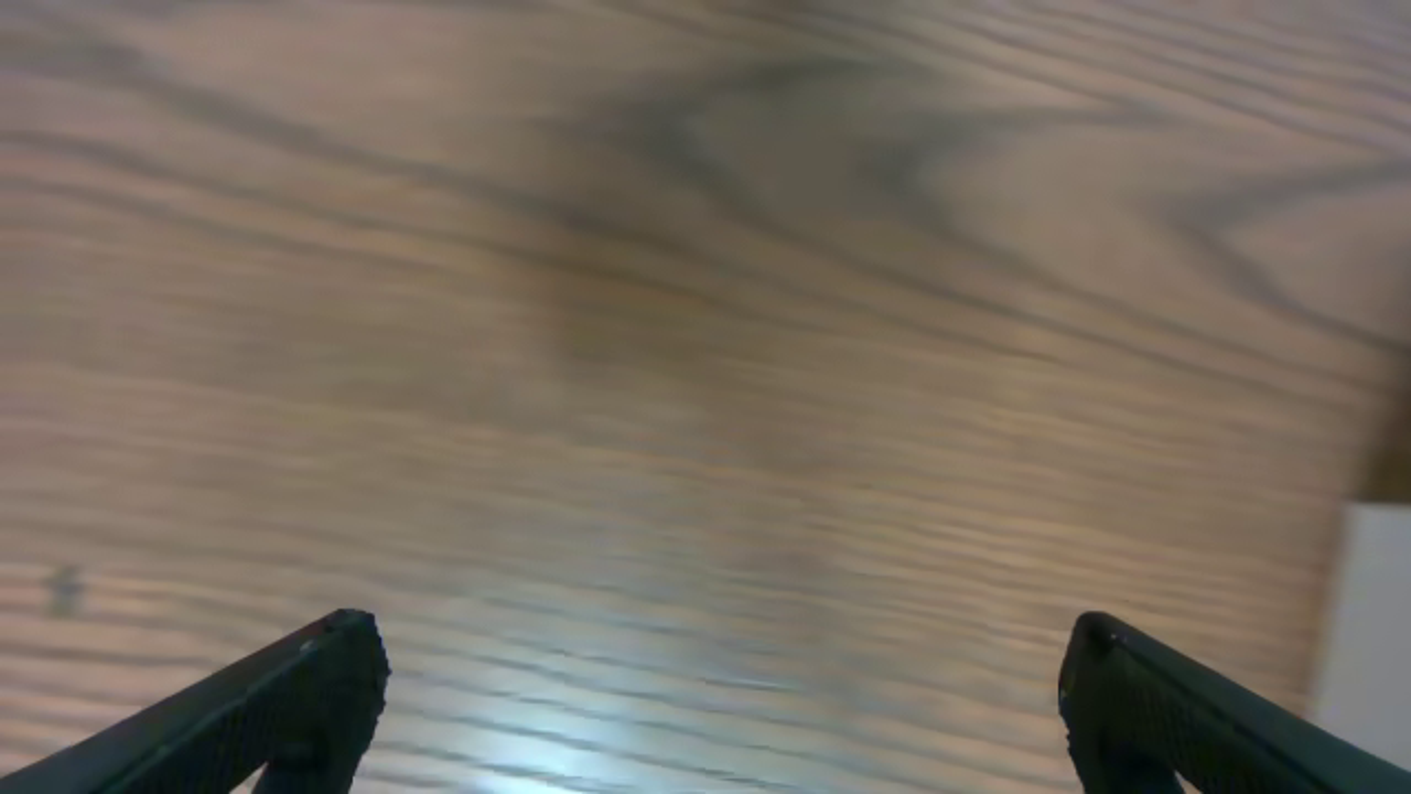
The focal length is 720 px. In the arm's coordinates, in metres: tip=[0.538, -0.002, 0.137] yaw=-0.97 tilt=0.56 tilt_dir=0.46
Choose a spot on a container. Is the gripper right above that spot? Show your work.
Container: pixel (1372, 642)
Going straight down, the gripper lands at: (667, 541)
Gap right in the image ≈ 0.240 m
Gap up in the image ≈ -0.032 m
Image right, in the arm's axes = (cos(yaw), sin(yaw)) = (cos(-0.97), sin(-0.97)) = (0.565, -0.825)
Image up, in the arm's axes = (-sin(yaw), cos(yaw)) = (0.825, 0.565)
Move = gap right * image right + gap up * image up = 0.240 * (0.565, -0.825) + (-0.032) * (0.825, 0.565) = (0.109, -0.216) m
Goal = tip + move = (0.538, -0.002) + (0.109, -0.216) = (0.647, -0.218) m
Length of the move = sqrt(0.109^2 + (-0.216)^2) = 0.242 m
Lined up (within 0.02 m)? 0.242 >= 0.02, so no
